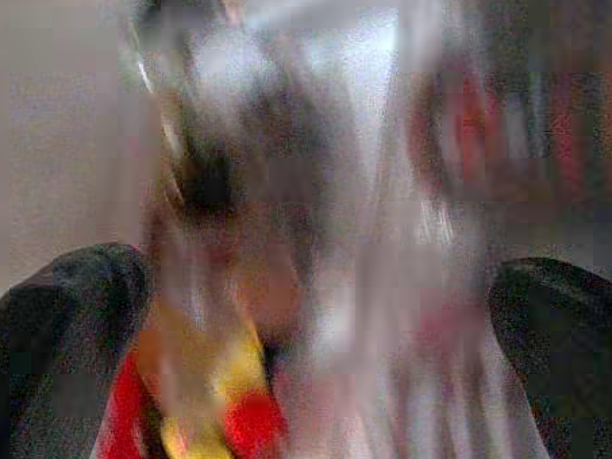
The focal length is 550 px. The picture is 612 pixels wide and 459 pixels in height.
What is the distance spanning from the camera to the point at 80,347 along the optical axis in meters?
0.072

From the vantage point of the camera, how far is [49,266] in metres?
0.082

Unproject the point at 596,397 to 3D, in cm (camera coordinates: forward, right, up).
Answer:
(8.0, 4.0, -2.3)

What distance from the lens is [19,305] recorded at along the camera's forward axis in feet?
0.227

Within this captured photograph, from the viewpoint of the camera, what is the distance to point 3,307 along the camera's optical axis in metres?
0.070

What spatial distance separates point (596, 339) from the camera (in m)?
0.081

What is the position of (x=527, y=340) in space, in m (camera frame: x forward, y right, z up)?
(0.091, 0.035, -0.018)

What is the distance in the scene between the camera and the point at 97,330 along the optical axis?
0.260ft

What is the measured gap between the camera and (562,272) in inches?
3.45

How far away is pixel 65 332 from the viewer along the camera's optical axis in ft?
0.216

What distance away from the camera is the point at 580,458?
77 mm
